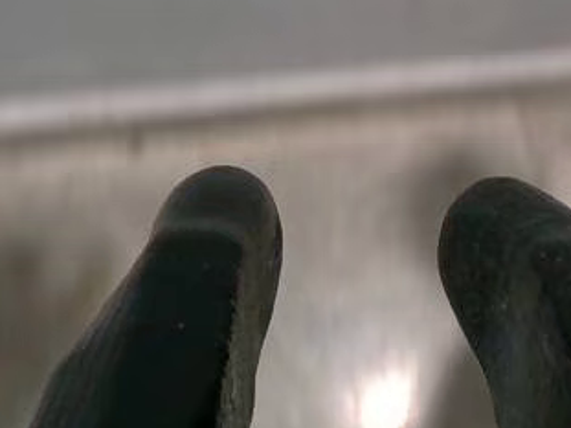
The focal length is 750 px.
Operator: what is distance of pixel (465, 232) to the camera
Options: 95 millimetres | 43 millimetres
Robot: 95 millimetres
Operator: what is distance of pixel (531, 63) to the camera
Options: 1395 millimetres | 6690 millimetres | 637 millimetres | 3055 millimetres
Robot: 637 millimetres
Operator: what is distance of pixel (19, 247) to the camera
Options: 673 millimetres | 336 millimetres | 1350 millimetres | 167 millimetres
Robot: 673 millimetres
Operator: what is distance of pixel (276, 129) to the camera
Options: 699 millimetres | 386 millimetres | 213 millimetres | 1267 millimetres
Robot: 699 millimetres
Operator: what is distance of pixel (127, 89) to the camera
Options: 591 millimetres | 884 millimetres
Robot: 591 millimetres
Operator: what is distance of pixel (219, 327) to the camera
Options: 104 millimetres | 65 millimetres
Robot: 65 millimetres
